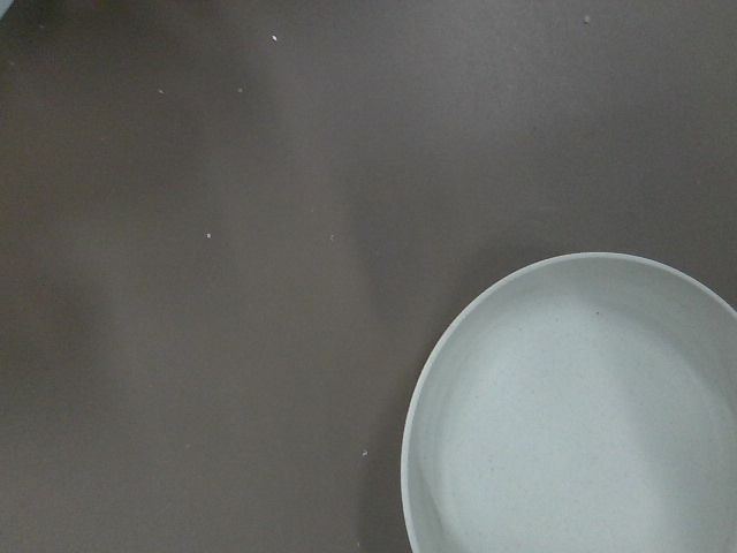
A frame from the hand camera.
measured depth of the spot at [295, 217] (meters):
0.267
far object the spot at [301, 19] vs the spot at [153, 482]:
spot at [301, 19]
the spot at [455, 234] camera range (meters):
0.278
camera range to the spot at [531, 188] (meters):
0.289
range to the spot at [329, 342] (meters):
0.260
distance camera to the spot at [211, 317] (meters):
0.254
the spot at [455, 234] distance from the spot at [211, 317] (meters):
0.129
